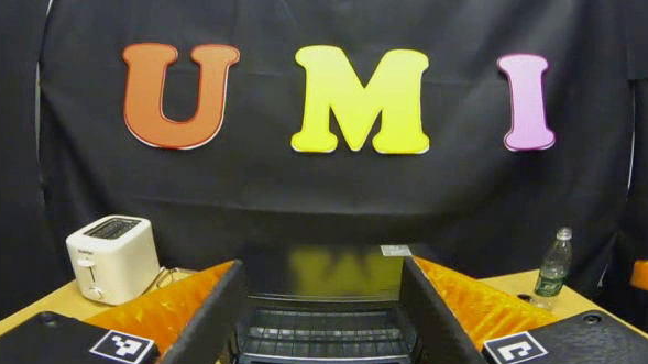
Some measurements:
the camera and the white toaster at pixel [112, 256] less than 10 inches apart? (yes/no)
No.
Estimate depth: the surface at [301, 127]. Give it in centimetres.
Roughly 80.8 centimetres.
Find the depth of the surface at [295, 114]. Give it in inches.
Roughly 31.7 inches.
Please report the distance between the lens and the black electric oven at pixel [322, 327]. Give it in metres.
Roughly 0.528 metres.
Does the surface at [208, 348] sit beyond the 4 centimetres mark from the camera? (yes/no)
Yes.
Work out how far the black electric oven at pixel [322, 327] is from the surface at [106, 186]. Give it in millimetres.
Roughly 664 millimetres.
